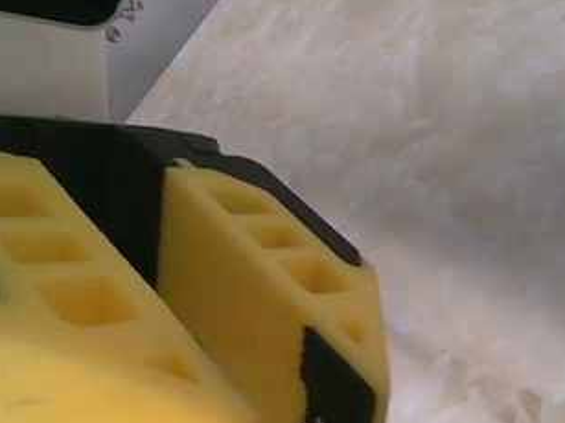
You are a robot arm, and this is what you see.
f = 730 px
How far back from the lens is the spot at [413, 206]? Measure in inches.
Maybe 14.0 in.
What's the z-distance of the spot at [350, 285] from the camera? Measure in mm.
Roughly 119 mm.
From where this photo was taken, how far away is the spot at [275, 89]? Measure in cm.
51.5 cm from the camera.
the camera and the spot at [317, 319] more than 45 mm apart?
yes
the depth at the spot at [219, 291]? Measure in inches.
Close to 4.8 in.
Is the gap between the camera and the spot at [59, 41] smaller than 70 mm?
no
